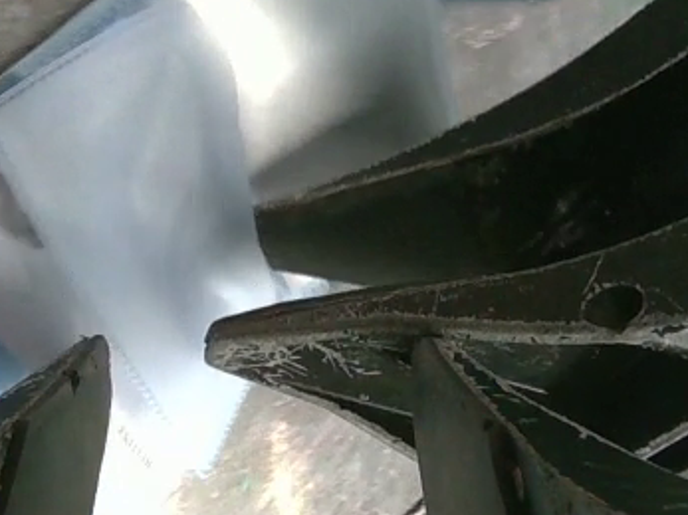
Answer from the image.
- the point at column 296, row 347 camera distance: 6.1 inches
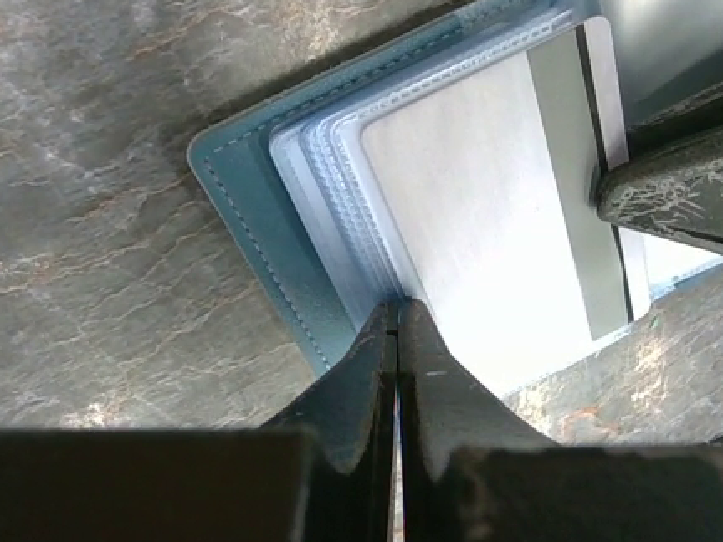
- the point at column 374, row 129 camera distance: 4.9 inches
